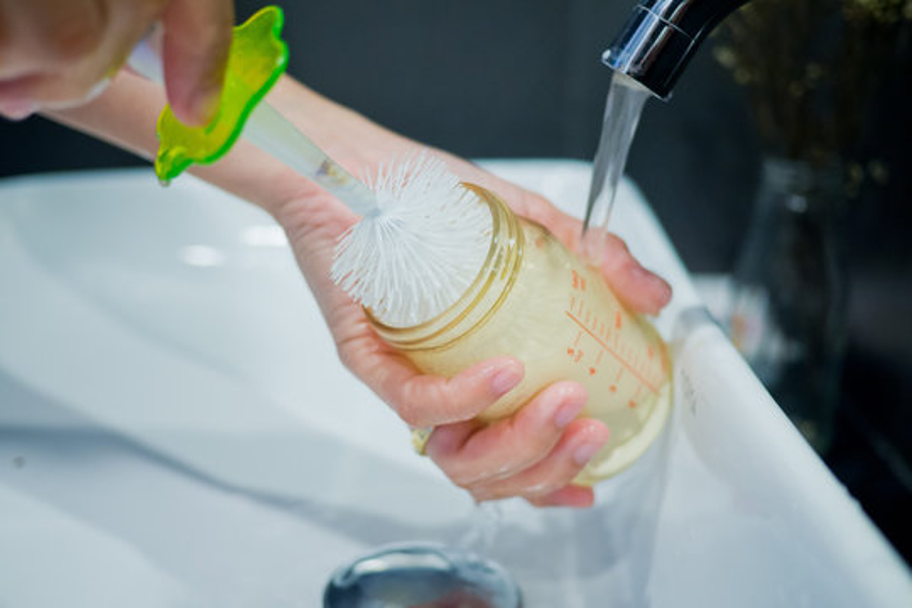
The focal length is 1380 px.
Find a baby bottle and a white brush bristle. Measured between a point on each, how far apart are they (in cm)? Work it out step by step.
Baby bottle: at (551, 336), depth ≈ 63.4 cm
White brush bristle: at (414, 244), depth ≈ 61.3 cm
Offset across the image ≈ 7.5 cm
Depth offset = 63.4 - 61.3 = 2.1 cm
Straight-line distance = √(offset across the image² + depth offset²) = √(7.5² + 2.1²) = 7.8 cm
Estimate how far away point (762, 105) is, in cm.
94.5
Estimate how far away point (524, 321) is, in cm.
62.3
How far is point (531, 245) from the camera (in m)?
0.633
